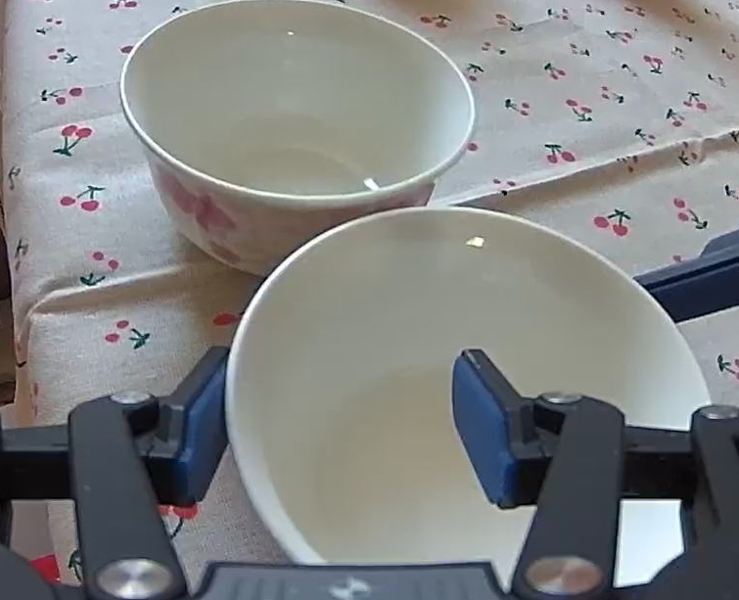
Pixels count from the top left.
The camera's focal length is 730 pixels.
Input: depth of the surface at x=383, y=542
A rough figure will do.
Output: 16 centimeters
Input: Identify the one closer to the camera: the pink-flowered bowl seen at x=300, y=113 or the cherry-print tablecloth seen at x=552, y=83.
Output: The pink-flowered bowl
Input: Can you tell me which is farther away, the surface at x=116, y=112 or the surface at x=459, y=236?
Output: The surface at x=116, y=112
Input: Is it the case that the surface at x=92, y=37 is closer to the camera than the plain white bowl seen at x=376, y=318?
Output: No
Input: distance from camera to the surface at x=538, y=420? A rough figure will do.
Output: 11 centimeters
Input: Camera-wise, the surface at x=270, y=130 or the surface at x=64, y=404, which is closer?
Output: The surface at x=64, y=404
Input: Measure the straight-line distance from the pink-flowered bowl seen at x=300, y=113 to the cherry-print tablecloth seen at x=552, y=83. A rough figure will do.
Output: 14 centimeters
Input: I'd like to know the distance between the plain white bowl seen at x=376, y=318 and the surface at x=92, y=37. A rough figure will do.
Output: 21 centimeters
